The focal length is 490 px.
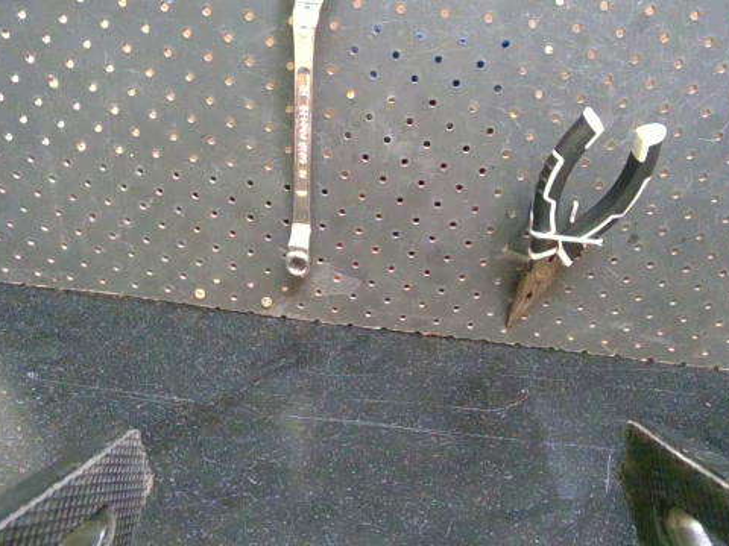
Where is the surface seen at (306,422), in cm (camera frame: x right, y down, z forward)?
(-3.5, 9.1, 29.9)

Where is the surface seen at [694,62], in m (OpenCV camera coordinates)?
(0.195, -0.124, 0.286)

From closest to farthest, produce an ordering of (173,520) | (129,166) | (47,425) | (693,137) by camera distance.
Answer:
(173,520), (47,425), (693,137), (129,166)

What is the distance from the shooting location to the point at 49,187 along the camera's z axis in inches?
13.96

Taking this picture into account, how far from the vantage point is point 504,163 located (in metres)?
0.320

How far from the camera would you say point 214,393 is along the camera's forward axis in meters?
0.315

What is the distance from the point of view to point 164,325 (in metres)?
0.369

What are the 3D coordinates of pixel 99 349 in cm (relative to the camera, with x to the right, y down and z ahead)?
(-18.2, 5.3, 34.0)

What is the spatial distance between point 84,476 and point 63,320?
1.087 ft

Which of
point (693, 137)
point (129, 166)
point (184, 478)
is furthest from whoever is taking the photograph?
point (129, 166)

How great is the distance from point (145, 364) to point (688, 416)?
36.7 centimetres

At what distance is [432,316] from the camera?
1.230 ft

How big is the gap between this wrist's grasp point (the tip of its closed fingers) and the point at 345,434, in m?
0.207

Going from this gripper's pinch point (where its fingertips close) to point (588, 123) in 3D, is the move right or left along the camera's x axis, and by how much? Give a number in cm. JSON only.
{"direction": "right", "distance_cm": 11.8}

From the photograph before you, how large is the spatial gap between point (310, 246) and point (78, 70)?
18.7 cm

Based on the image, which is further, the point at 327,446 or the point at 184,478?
the point at 327,446

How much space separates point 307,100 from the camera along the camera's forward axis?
0.986ft

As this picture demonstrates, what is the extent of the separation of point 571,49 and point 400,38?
102 millimetres

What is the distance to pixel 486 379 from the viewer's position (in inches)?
13.47

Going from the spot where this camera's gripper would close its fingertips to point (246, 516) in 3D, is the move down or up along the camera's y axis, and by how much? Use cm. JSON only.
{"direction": "down", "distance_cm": 8.5}

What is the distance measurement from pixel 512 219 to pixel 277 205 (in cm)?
16.3

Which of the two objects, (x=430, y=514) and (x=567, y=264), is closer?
(x=430, y=514)

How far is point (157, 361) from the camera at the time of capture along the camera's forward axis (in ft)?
1.096

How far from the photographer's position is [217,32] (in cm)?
30.0

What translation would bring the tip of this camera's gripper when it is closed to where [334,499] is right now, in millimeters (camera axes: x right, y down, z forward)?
(-17, 82, 159)

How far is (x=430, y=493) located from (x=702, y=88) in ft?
0.939

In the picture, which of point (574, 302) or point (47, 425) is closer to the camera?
point (47, 425)
